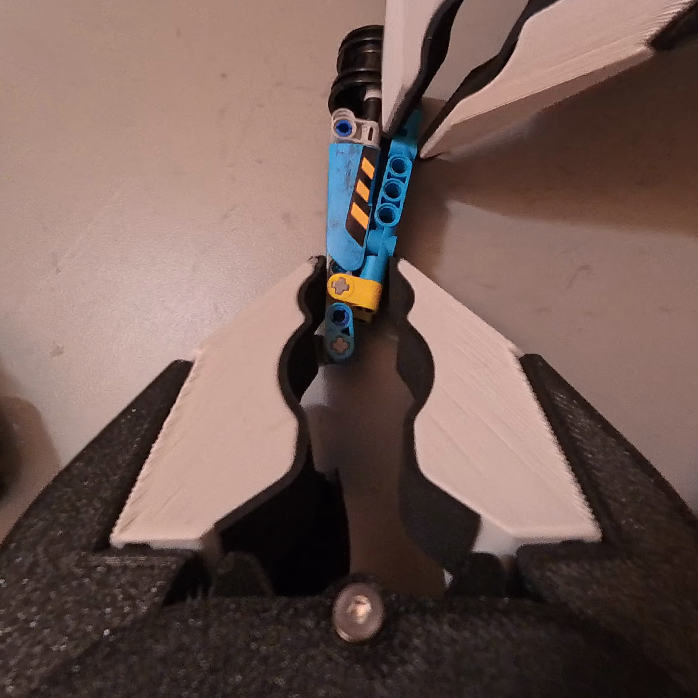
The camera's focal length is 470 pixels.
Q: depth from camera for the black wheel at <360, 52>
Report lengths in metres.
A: 0.14 metres
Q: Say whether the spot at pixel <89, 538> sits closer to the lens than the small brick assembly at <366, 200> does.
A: Yes
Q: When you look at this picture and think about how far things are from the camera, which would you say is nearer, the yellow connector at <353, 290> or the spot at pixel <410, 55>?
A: The spot at pixel <410, 55>
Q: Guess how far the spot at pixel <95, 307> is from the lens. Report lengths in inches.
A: 6 inches
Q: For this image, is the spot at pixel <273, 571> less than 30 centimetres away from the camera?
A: Yes
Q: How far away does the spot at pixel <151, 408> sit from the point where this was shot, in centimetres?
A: 8 centimetres
